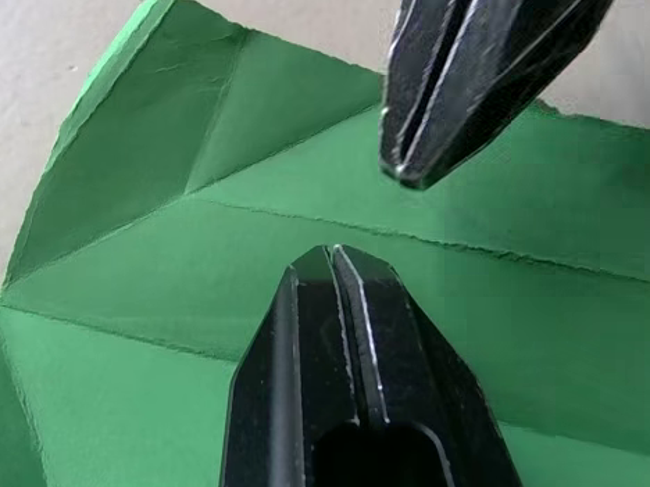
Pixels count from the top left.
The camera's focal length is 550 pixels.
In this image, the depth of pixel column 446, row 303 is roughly 10 cm.
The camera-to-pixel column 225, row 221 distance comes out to 11 cm.
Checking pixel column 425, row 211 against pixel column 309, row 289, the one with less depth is pixel column 309, row 289.
